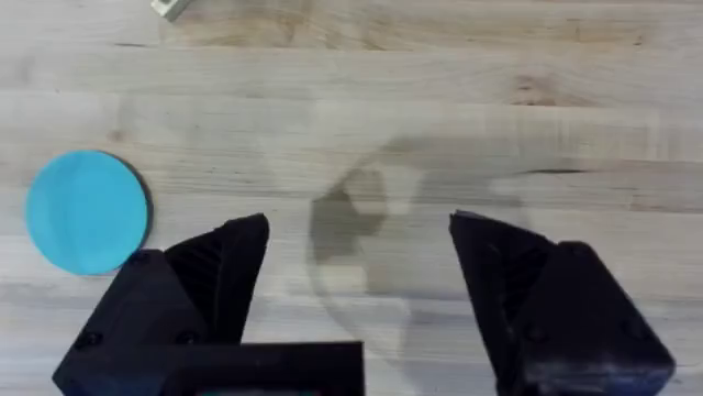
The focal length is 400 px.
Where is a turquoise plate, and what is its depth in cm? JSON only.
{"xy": [87, 211], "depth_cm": 37.4}
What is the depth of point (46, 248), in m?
0.38
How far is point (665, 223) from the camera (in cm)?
35.7
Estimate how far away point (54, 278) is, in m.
0.38
